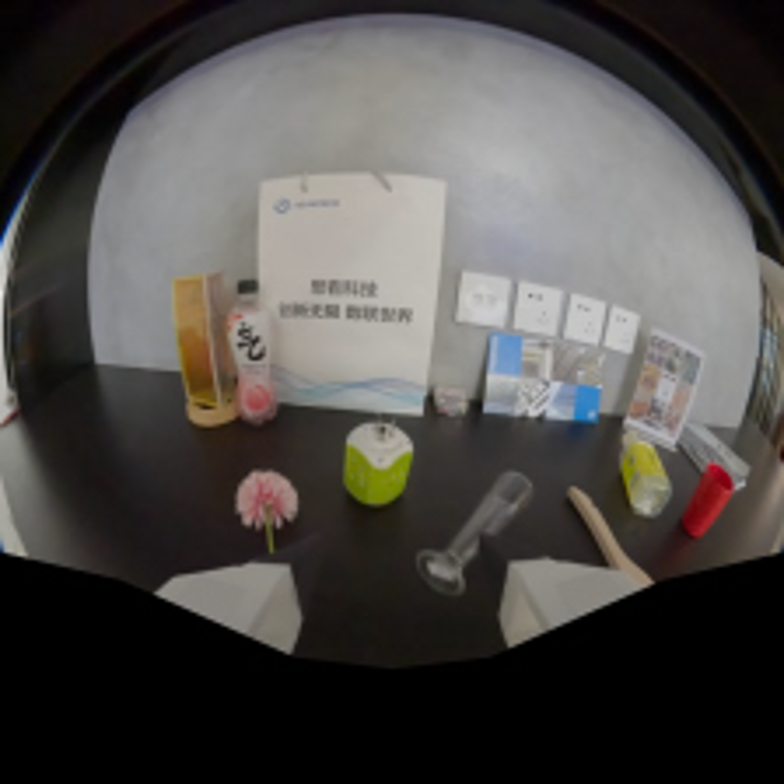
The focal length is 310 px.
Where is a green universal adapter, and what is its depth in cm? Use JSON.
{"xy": [376, 463], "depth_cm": 26.6}
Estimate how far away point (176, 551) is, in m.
0.204
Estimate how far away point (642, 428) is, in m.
0.466
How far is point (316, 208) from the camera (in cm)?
33.2
